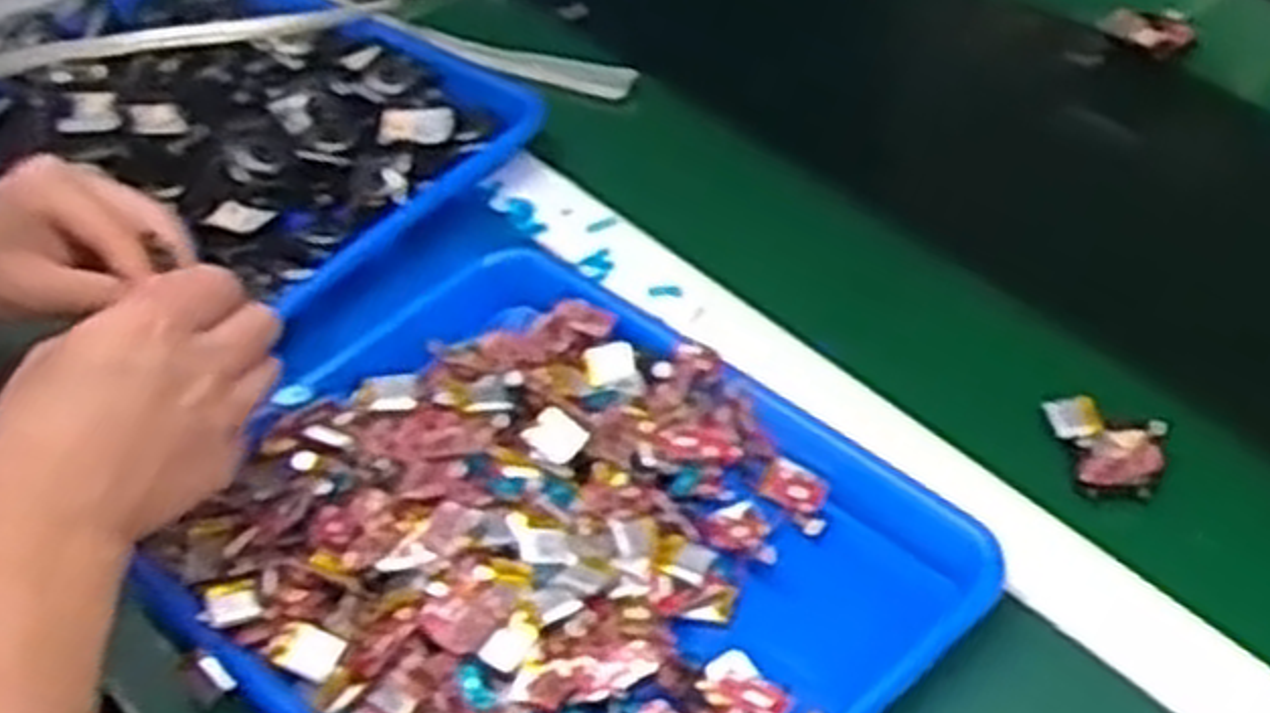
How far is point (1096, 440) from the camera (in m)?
0.678
